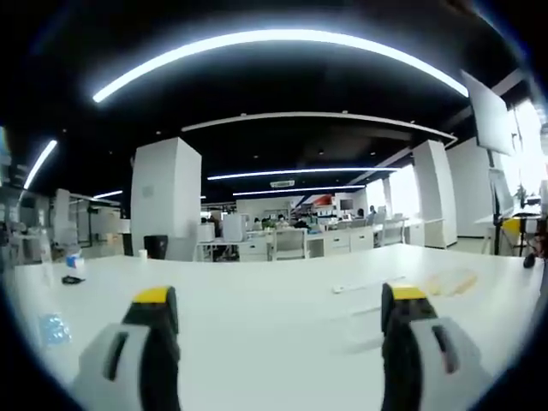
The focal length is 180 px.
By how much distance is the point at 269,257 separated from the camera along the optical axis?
247.0 centimetres

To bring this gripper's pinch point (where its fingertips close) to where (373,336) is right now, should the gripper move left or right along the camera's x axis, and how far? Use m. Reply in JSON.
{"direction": "right", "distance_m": 0.199}

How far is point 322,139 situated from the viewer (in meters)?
3.778

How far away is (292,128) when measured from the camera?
333.2 cm

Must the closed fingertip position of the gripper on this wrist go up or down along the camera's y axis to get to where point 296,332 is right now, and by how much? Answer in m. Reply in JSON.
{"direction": "down", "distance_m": 0.233}

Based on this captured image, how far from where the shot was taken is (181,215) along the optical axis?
9.100 feet

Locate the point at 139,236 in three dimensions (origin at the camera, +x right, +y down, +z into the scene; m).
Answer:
(-2.456, 0.571, 2.516)

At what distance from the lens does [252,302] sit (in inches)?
19.93

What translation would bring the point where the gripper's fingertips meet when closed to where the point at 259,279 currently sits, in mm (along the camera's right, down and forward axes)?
(-77, 284, 634)

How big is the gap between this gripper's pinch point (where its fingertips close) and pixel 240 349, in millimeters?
281

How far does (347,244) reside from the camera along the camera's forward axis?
2.469 metres

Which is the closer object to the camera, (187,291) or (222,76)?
(187,291)

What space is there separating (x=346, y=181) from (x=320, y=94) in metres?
3.571

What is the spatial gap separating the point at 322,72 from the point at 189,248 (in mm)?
2636

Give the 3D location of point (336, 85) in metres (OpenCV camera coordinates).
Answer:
(0.883, -1.758, 2.116)

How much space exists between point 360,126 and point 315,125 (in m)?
0.965

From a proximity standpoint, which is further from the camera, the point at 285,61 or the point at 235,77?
the point at 235,77

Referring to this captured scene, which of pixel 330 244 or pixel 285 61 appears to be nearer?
pixel 285 61

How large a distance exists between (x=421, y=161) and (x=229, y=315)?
5.324m

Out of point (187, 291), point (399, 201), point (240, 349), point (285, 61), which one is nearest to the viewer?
point (240, 349)

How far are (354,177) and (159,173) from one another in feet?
17.547

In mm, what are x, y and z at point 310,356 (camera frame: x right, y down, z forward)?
(60, 273, 235)

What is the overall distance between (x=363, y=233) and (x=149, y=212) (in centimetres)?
354.8

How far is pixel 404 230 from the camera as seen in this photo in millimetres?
2574

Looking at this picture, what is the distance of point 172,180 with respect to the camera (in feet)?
8.641

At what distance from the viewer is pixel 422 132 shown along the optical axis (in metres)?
3.041

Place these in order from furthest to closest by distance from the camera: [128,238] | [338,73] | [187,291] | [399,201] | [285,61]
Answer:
[399,201] > [128,238] > [338,73] > [285,61] > [187,291]
